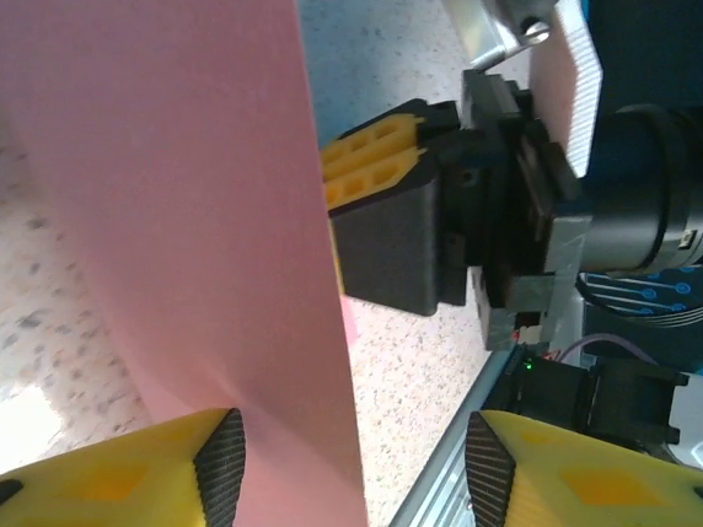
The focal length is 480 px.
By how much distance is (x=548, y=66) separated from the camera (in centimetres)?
14.0

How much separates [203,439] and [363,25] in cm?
19.9

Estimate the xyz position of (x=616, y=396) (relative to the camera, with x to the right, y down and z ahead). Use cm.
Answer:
(23.0, 11.5, 41.5)

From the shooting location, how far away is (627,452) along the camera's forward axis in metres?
0.071

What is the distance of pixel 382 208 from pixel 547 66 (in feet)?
0.211

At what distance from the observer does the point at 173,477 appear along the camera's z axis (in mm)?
65

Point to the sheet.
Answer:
(164, 184)

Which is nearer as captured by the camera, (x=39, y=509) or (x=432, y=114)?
(x=39, y=509)

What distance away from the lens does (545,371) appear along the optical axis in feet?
1.541

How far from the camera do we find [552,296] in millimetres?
141

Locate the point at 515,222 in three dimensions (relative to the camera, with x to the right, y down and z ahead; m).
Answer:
(0.052, -0.013, 0.151)

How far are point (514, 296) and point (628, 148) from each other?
6.2 centimetres

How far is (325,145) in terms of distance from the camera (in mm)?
192

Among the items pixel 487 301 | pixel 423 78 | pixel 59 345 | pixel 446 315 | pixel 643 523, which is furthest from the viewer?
pixel 446 315

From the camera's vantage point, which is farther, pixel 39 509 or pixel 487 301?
pixel 487 301

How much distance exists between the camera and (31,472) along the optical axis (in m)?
0.066

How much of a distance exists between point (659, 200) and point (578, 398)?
345 millimetres

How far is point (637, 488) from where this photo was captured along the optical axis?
0.064 m
